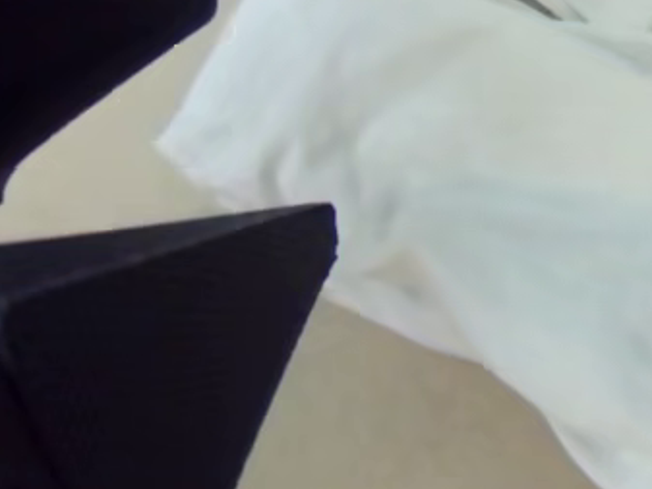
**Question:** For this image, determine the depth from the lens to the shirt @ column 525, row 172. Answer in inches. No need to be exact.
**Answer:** About 9 in

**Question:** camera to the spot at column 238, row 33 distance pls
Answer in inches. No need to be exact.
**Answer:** About 13 in

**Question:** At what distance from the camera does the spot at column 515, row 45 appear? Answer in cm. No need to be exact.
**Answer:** About 23 cm

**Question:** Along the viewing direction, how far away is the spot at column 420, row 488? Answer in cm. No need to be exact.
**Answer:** About 28 cm

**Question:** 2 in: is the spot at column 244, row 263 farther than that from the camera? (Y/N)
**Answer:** Y

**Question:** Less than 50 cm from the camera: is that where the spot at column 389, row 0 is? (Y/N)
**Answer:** Y

